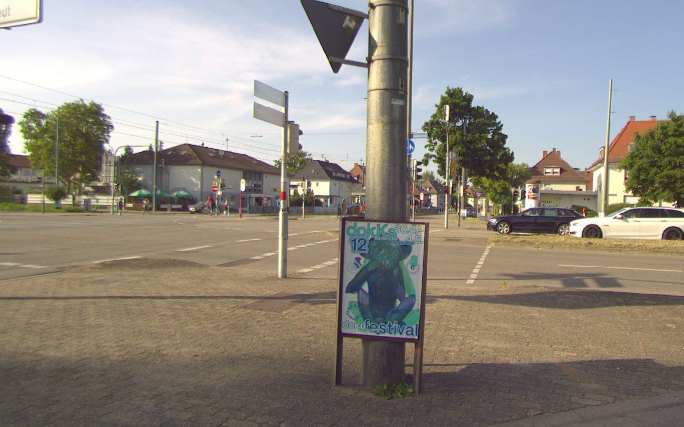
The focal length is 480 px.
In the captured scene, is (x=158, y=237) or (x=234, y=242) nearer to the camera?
(x=234, y=242)

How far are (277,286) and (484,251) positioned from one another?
7.63 meters

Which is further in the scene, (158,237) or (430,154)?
(430,154)

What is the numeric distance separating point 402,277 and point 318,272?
6354 millimetres

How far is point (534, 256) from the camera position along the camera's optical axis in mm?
12276

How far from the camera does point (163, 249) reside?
13.1 m

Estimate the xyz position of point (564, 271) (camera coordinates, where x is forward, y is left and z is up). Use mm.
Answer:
(10145, -4849, -1204)

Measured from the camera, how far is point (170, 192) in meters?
69.3

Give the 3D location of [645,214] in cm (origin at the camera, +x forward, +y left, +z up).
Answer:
(1898, -1256, -2)

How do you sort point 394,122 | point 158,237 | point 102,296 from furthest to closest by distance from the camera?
point 158,237 → point 102,296 → point 394,122

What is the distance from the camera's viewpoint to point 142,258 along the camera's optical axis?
420 inches

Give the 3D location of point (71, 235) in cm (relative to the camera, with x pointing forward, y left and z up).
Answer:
(1642, 863, -68)

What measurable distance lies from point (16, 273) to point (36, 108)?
7244 centimetres

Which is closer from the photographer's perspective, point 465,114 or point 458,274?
point 458,274

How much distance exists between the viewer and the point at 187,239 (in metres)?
15.9

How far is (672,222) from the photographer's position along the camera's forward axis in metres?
18.0

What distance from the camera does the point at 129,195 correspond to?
2659 inches

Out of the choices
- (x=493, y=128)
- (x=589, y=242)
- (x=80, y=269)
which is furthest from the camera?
(x=493, y=128)

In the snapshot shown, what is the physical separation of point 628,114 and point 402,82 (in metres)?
61.1

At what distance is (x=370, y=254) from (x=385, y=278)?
0.20 meters

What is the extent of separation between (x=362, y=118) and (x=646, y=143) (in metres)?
42.8

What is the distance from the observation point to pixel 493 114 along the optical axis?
52.6m

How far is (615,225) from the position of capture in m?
18.7
